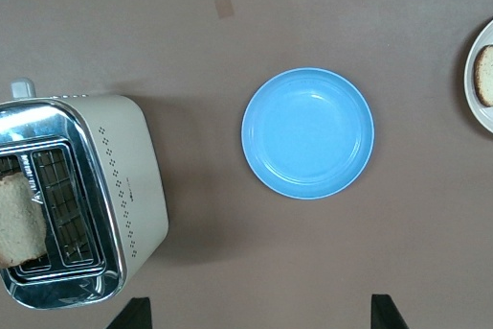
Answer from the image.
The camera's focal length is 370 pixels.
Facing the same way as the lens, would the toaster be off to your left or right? Left
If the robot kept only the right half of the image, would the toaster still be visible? No
